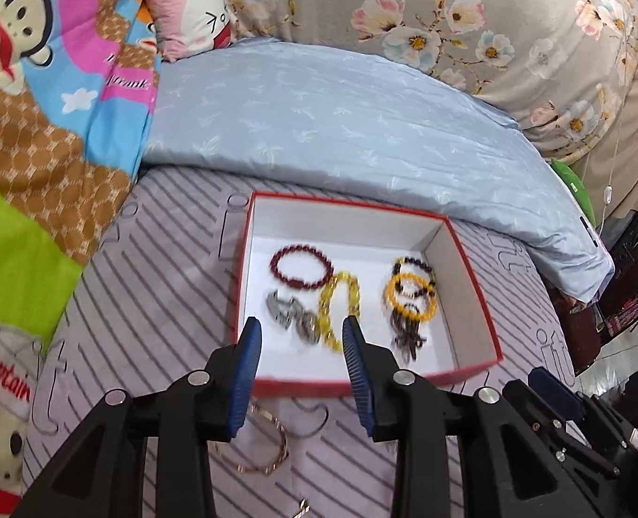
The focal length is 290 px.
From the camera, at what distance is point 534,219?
0.472m

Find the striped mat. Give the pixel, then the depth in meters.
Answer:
[150, 299], 0.241 meters

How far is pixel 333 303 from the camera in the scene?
0.946 ft

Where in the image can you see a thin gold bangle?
(263, 445)

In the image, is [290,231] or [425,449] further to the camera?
[290,231]

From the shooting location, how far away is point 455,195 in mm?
418

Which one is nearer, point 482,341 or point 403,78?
point 482,341

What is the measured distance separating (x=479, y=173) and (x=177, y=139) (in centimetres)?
56.5

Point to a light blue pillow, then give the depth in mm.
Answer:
(347, 122), 492 mm

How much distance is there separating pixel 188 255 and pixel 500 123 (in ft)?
4.029

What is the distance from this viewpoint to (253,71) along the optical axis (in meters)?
0.585

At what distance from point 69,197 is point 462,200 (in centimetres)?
57.6

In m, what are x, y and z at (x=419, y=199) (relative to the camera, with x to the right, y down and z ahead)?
(0.150, -0.087, 0.404)

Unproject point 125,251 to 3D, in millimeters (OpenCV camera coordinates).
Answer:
(-212, -7, 264)

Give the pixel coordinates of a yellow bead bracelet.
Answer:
[340, 310]

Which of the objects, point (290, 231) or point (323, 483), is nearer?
point (323, 483)

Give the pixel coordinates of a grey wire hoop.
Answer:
(314, 417)

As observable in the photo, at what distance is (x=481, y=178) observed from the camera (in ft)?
1.660

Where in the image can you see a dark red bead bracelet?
(300, 267)

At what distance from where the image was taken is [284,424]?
20.7 centimetres

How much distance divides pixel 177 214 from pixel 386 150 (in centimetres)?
34.5

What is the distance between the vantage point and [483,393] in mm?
68

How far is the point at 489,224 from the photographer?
17.06 inches
